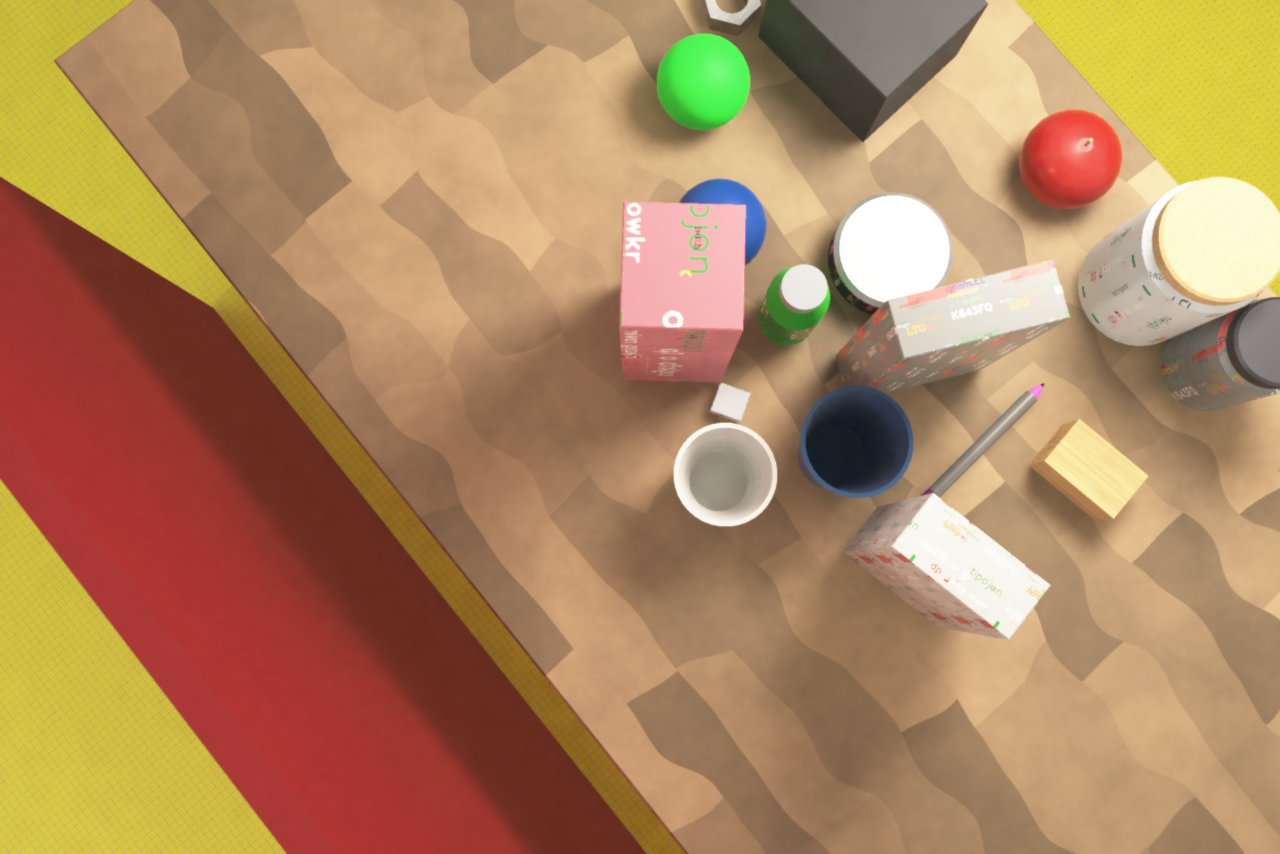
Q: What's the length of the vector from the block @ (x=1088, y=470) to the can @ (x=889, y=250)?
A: 0.205 m
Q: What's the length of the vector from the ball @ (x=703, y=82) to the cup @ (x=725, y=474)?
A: 0.275 m
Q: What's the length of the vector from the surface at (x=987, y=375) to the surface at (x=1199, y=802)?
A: 0.332 m
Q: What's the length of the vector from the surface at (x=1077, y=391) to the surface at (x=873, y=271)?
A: 0.176 m
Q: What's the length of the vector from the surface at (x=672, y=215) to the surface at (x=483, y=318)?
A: 0.245 m
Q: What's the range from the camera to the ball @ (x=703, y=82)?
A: 0.885 m
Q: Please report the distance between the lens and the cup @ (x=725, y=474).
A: 0.915 m
